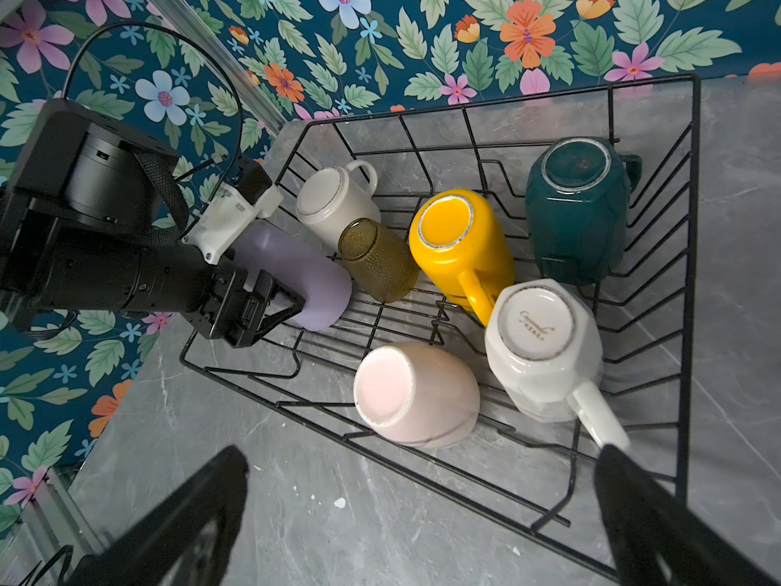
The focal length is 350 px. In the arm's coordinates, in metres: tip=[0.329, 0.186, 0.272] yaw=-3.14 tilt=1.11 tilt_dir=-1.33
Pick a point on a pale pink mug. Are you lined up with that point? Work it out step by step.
Pale pink mug: at (412, 393)
Where the gripper would land if lowered straight down: (545, 504)
Error right in the image ≈ -0.060 m
Error up in the image ≈ 0.057 m
Image right, in the arm's axes = (cos(yaw), sin(yaw)) = (cos(-3.14), sin(-3.14)) = (-1.000, -0.002)
Image up, in the arm's axes = (-sin(yaw), cos(yaw)) = (0.002, -1.000)
Move = error right · image right + error up · image up = -0.060 · (-1.000, -0.002) + 0.057 · (0.002, -1.000) = (0.060, -0.057) m
New position = tip + move = (0.329, 0.186) + (0.060, -0.057) = (0.389, 0.129) m
Length of the move = √(0.060² + (-0.057)²) = 0.083 m
Lined up (within 0.02 m)? 0.083 ≥ 0.02, so no
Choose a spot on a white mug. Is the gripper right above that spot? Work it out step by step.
White mug: at (542, 351)
Where the gripper would land if lowered straight down: (545, 504)
Error right in the image ≈ 0.030 m
Error up in the image ≈ 0.068 m
Image right, in the arm's axes = (cos(yaw), sin(yaw)) = (cos(-3.14), sin(-3.14)) = (-1.000, -0.002)
Image up, in the arm's axes = (-sin(yaw), cos(yaw)) = (0.002, -1.000)
Move = error right · image right + error up · image up = 0.030 · (-1.000, -0.002) + 0.068 · (0.002, -1.000) = (-0.030, -0.068) m
New position = tip + move = (0.329, 0.186) + (-0.030, -0.068) = (0.299, 0.118) m
Length of the move = √((-0.030)² + (-0.068)²) = 0.074 m
Lined up (within 0.02 m)? 0.074 ≥ 0.02, so no
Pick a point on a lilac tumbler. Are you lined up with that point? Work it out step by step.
Lilac tumbler: at (294, 268)
Where the gripper would land if lowered straight down: (545, 504)
Error right in the image ≈ -0.205 m
Error up in the image ≈ 0.197 m
Image right, in the arm's axes = (cos(yaw), sin(yaw)) = (cos(-3.14), sin(-3.14)) = (-1.000, -0.002)
Image up, in the arm's axes = (-sin(yaw), cos(yaw)) = (0.002, -1.000)
Move = error right · image right + error up · image up = -0.205 · (-1.000, -0.002) + 0.197 · (0.002, -1.000) = (0.205, -0.197) m
New position = tip + move = (0.329, 0.186) + (0.205, -0.197) = (0.534, -0.011) m
Length of the move = √(0.205² + (-0.197)²) = 0.284 m
Lined up (within 0.02 m)? 0.284 ≥ 0.02, so no
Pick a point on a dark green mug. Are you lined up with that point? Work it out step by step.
Dark green mug: at (578, 203)
Where the gripper would land if lowered straight down: (545, 504)
Error right in the image ≈ 0.072 m
Error up in the image ≈ 0.162 m
Image right, in the arm's axes = (cos(yaw), sin(yaw)) = (cos(-3.14), sin(-3.14)) = (-1.000, -0.002)
Image up, in the arm's axes = (-sin(yaw), cos(yaw)) = (0.002, -1.000)
Move = error right · image right + error up · image up = 0.072 · (-1.000, -0.002) + 0.162 · (0.002, -1.000) = (-0.072, -0.162) m
New position = tip + move = (0.329, 0.186) + (-0.072, -0.162) = (0.257, 0.024) m
Length of the move = √((-0.072)² + (-0.162)²) = 0.177 m
Lined up (within 0.02 m)? 0.177 ≥ 0.02, so no
